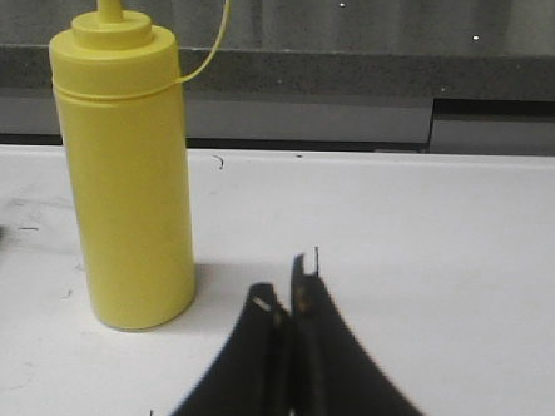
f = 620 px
Question: Is the spot at pixel column 296, row 92 at less than 40 centimetres from the camera? (yes/no)
Answer: no

Question: how about the spot at pixel column 504, row 323, is it farther than 20 centimetres from the camera
(yes/no)
Answer: yes

Question: The spot at pixel column 313, row 248 and the spot at pixel column 296, row 92: distance? A rough figure will do. Say it as you would aloud.
Answer: sixteen centimetres

